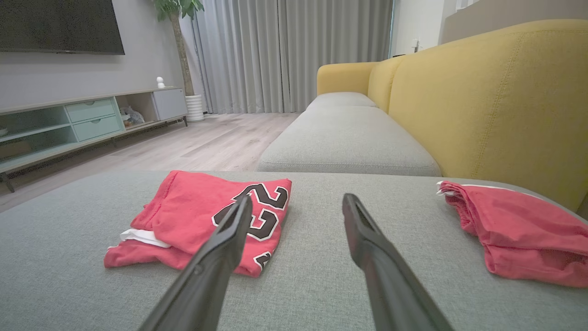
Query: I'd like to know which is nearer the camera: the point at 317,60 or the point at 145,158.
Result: the point at 145,158
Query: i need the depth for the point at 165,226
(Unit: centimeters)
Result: 27 centimeters
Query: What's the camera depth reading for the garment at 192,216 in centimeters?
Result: 29 centimeters
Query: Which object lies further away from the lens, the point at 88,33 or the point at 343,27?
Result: the point at 343,27
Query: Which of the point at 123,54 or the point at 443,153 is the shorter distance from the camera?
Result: the point at 443,153
